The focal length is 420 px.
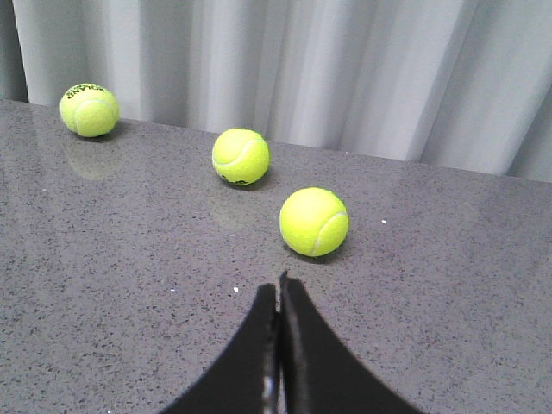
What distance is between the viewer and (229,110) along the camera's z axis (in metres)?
0.610

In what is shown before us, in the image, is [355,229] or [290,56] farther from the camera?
[290,56]

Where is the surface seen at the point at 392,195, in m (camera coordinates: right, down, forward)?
(0.153, -0.002, 0.545)

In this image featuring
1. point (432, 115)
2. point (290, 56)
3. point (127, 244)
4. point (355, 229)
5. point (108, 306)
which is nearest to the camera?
point (108, 306)

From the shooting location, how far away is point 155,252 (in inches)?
15.53

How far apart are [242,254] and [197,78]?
0.988 ft

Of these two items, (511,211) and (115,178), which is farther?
(511,211)

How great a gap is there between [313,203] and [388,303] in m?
0.112

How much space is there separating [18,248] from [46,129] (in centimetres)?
23.6

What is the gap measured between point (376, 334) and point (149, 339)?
0.590 ft

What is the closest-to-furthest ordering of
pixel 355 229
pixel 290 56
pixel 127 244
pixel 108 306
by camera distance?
pixel 108 306, pixel 127 244, pixel 355 229, pixel 290 56

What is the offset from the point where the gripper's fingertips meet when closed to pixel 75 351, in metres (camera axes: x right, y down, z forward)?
(-0.141, 0.076, 0.183)

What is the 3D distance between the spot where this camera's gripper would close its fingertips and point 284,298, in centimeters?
1.7

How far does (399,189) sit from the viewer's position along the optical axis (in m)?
0.561

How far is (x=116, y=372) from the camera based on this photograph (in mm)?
291

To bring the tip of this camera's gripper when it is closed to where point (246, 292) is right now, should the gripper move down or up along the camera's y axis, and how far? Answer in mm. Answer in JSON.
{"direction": "down", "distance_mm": 51}

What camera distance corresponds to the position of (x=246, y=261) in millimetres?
401

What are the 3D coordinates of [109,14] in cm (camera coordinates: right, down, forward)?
(-21.2, -23.6, 55.3)

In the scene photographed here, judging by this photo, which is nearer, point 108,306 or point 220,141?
point 108,306

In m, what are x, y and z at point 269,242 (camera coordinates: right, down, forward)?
(-0.004, 0.046, 0.429)

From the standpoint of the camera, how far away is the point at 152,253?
393 millimetres

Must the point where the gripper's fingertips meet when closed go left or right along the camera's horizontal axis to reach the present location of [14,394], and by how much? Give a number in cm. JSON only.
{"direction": "left", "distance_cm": 16.6}

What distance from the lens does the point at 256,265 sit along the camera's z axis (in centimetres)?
39.8

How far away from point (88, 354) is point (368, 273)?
0.251m

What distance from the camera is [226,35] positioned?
0.550m

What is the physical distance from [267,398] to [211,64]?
1.835ft

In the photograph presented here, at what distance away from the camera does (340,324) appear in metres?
0.353
